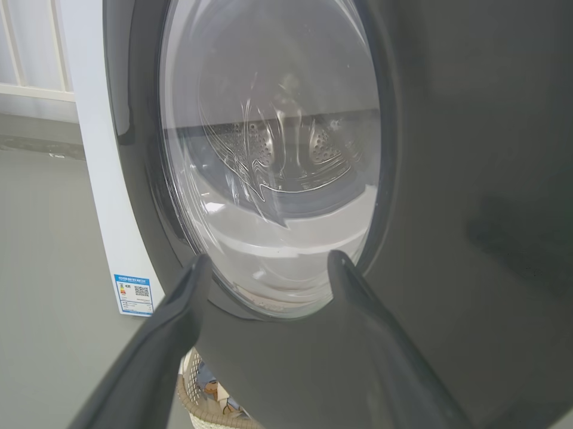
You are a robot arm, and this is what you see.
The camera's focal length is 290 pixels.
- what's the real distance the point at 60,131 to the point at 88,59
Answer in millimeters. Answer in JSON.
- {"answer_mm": 1139}
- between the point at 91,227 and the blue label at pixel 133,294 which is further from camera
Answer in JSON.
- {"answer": "point at 91,227"}
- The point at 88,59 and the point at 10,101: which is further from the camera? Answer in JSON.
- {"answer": "point at 10,101"}
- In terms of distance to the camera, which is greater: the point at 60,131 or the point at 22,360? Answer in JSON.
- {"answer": "point at 60,131"}
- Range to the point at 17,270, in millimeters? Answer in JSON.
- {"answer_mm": 654}
